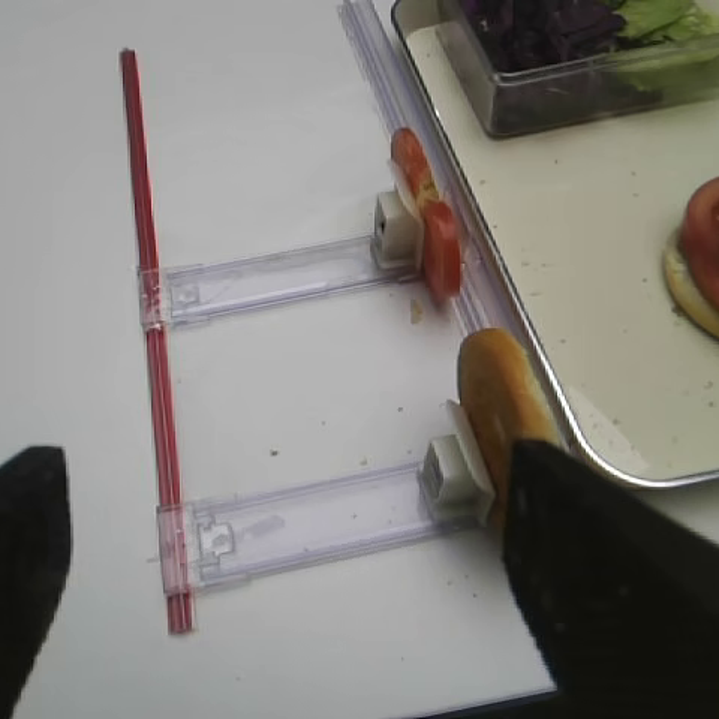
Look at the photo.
Would you say the tomato slice at column 712, row 213 is left or right of the gripper? Answer: right
How much more forward travel do the fingers need to be level with the tray at column 659, row 408, in cm? Answer: ~20.5 centimeters
How far should you strafe to line up with the tray at column 659, row 408, in cm? Answer: 17.8 centimeters right
